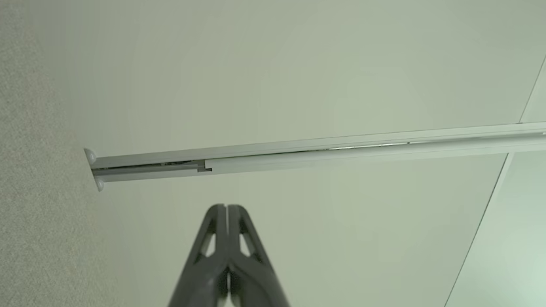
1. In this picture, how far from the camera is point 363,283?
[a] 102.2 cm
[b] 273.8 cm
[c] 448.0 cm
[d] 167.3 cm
a
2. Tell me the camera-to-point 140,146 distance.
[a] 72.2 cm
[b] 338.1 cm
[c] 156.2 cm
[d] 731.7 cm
a
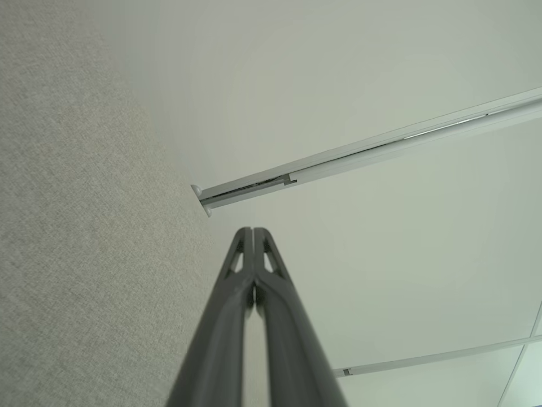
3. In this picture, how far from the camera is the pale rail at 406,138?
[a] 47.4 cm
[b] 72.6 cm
b
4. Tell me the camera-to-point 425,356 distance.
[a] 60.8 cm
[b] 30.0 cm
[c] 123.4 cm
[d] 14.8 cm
c
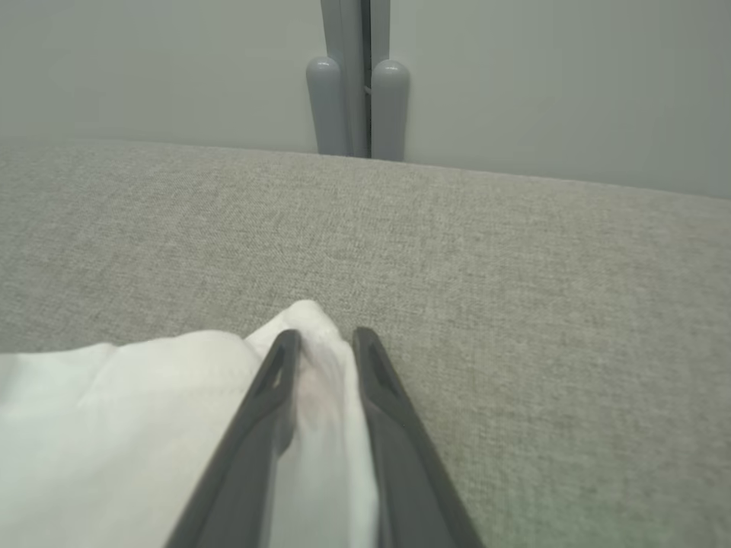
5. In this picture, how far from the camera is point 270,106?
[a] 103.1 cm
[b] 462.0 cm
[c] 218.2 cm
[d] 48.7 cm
d
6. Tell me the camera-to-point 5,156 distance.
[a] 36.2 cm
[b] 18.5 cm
b
